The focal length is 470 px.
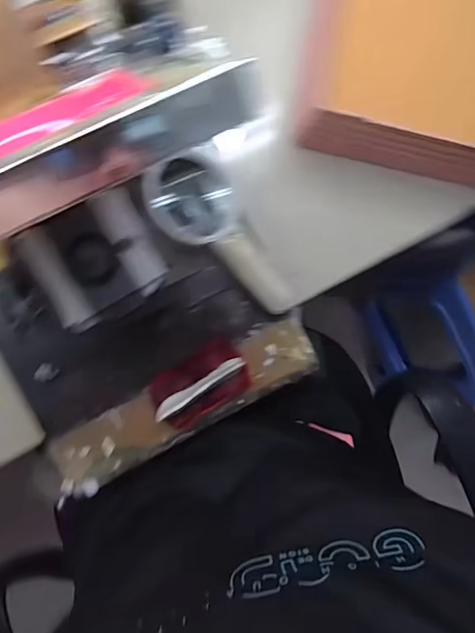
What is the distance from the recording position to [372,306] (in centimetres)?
101.5

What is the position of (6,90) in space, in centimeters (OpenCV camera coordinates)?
(-12.8, -12.5, 25.9)

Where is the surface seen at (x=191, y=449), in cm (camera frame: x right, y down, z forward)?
(-4.2, 12.1, 42.6)

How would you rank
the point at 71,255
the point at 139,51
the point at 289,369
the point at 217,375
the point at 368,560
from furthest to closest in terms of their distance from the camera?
1. the point at 289,369
2. the point at 217,375
3. the point at 71,255
4. the point at 139,51
5. the point at 368,560

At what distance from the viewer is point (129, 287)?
0.342 meters

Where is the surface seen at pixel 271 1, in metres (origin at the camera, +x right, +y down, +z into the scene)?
(0.032, -0.291, 0.431)

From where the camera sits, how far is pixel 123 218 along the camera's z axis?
33.5 centimetres

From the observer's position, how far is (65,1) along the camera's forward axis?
0.868 ft

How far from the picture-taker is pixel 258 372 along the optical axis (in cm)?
43.3

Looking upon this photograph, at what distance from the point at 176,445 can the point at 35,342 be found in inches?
6.07

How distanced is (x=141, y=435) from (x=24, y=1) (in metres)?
0.328

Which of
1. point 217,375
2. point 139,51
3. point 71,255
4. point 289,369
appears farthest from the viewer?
point 289,369

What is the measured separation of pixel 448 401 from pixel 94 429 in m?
0.381

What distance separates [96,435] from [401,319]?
2.436ft

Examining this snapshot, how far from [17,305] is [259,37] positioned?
0.332m

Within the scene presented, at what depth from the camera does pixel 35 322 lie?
15.65 inches

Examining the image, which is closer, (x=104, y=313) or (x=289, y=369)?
(x=104, y=313)

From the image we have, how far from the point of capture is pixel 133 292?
1.127 ft

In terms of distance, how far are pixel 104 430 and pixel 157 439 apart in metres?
0.049

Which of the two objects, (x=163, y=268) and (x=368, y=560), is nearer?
(x=368, y=560)

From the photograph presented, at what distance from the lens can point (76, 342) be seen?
1.346 ft

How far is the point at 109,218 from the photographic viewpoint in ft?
1.086

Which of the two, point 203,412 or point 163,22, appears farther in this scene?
point 203,412
